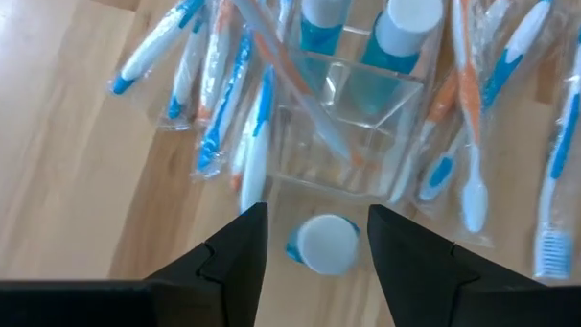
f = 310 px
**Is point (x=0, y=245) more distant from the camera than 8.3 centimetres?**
yes

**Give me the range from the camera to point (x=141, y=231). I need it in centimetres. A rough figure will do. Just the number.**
21

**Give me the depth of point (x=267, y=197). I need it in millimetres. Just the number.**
209

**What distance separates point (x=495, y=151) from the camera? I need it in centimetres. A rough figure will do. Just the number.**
22

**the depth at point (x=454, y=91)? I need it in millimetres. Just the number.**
213

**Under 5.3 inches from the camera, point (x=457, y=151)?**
no

